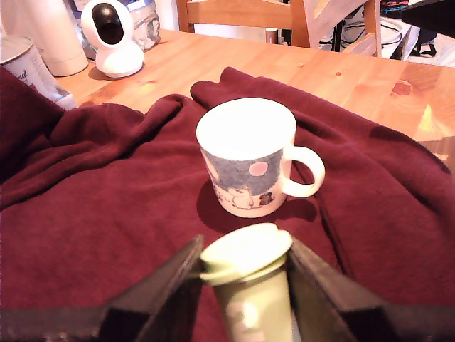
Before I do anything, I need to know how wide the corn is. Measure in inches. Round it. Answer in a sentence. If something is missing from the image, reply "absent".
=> absent
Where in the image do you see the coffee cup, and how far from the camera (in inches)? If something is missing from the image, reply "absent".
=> (249, 164), 10 inches
